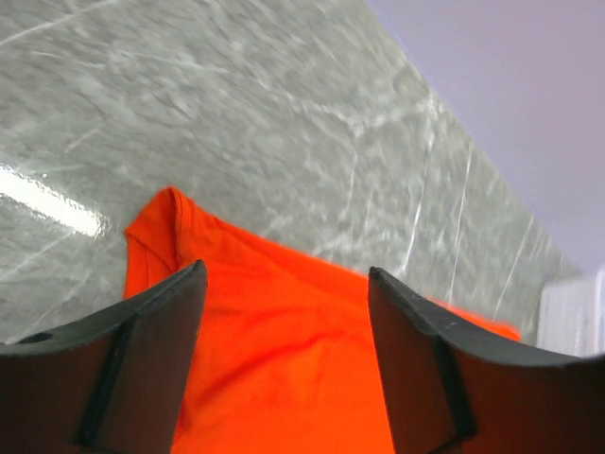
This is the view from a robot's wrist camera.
From the camera's point of view, is the spot at [544, 345] more than 100 centimeters away?
a: No
b: Yes
a: No
Is the spot at [496, 357] or is the spot at [67, 167] the farther one from the camera?
a: the spot at [67, 167]
b: the spot at [496, 357]
a: the spot at [67, 167]
Of the spot at [365, 214] and the spot at [34, 227], is the latter farther from the camera?
a: No
b: Yes
a: No
how far is the spot at [365, 214] from the spot at [67, 167] in real life
a: 30.5 centimeters
b: 130.5 centimeters
c: 80.4 centimeters
d: 49.5 centimeters
a: 30.5 centimeters
Camera-to-spot at [576, 54] range?
a: 19.8 centimeters
b: 43.1 centimeters
b: 43.1 centimeters
What's the depth of the spot at [358, 141] in this frame?
a: 90.7 centimeters
b: 31.0 centimeters
c: 44.3 centimeters
d: 63.4 centimeters
c: 44.3 centimeters
How much distance lies between the spot at [576, 54] and the spot at [34, 227], point to point?
a: 28.5 centimeters
b: 116.6 centimeters
c: 14.1 centimeters
d: 57.7 centimeters
d: 57.7 centimeters
